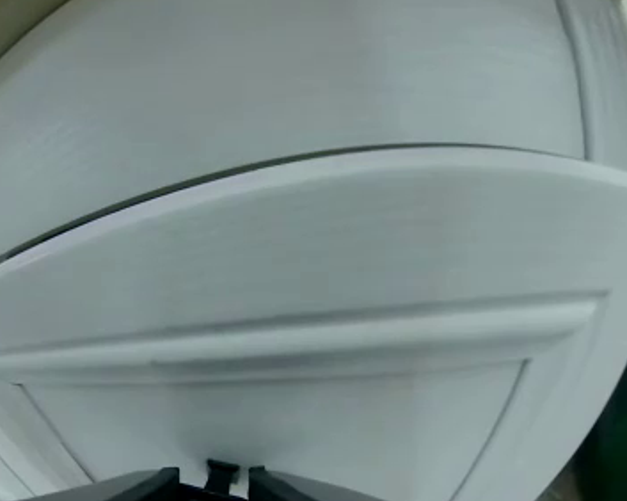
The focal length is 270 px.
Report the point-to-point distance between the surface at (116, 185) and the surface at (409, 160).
0.098 m

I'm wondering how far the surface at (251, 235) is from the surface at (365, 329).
0.055 m

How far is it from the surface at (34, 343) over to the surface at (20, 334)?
0.013 m

